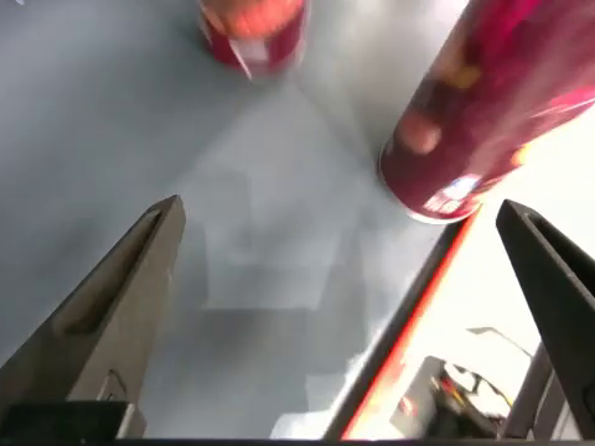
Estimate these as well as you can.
the spot at (428,52) vs the spot at (539,294), which is further away
Tell me briefly.
=> Looks like the spot at (428,52).
I'm wondering how far the spot at (115,125) is from the spot at (51,51). Answer in a sentence.
=> It comes to 7.1 centimetres.
Which one is closer to the lens, the spot at (139,361) or the spot at (51,51), in this image? Tell me briefly.
=> Should be the spot at (139,361).
what is distance of the spot at (26,66) to the camera
Tell me briefly.
=> 25.4 centimetres.
